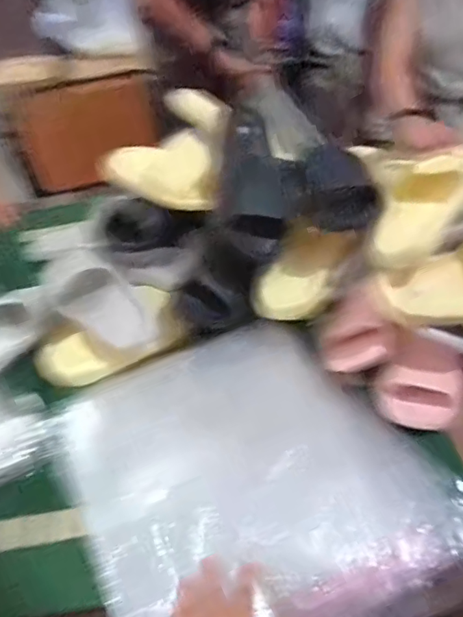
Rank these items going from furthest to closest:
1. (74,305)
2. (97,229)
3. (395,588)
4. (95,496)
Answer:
(97,229) > (74,305) > (95,496) > (395,588)

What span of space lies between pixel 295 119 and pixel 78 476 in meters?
1.04

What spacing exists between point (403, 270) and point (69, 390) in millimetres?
467

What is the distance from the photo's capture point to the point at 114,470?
60.6 centimetres

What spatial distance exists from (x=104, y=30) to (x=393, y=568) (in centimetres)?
196.5

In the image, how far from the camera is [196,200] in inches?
28.47

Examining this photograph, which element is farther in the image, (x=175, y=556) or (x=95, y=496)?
(x=95, y=496)

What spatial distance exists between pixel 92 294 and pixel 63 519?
308 millimetres

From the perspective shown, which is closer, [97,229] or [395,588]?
[395,588]

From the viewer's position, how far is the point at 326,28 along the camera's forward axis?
81.38 inches

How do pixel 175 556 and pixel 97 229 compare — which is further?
pixel 97 229

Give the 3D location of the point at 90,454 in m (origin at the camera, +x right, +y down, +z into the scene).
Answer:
(-0.179, 0.188, 0.627)

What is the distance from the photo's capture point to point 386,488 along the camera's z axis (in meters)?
0.56

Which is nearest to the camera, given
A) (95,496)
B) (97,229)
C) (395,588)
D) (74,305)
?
(395,588)

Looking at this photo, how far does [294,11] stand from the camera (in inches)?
71.56

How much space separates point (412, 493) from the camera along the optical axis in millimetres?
552

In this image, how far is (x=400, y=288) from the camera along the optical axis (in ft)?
1.96

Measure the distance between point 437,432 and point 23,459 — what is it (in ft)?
1.70

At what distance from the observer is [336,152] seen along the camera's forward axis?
0.74 m

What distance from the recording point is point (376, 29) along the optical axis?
1309mm

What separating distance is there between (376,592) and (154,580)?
227 millimetres

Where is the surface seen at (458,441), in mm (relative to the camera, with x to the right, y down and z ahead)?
(267, 160, 593)

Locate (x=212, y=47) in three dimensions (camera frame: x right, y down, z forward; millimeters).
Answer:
(-49, -612, 1287)
